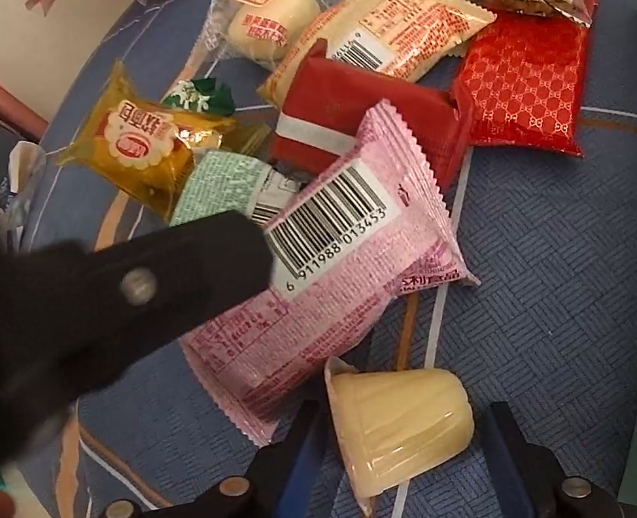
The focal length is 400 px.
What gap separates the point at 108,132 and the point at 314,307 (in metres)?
0.148

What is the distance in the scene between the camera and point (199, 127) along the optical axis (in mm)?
184

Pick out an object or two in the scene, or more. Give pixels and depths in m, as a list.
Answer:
- pink packet (341, 263): 0.107 m
- pale yellow jelly cup (400, 426): 0.094 m

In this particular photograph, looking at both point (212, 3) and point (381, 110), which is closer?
point (381, 110)

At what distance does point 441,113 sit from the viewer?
11.5cm

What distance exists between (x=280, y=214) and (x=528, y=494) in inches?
3.75

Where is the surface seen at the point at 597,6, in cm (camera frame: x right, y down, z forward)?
(13.1, -13.8, 14.0)

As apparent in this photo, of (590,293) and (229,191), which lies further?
(229,191)

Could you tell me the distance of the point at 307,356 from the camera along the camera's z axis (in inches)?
4.46

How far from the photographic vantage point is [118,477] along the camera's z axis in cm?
18.1

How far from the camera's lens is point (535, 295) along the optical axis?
116mm

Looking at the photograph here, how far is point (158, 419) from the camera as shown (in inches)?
7.00

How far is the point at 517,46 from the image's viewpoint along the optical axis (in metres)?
0.143

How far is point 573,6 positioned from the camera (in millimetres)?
121

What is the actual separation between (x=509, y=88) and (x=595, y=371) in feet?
0.361

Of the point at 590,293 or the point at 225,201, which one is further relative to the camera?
the point at 225,201

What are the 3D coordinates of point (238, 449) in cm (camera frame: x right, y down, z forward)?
(-3.6, 7.6, 15.1)

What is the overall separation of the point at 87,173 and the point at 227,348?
30.4 centimetres
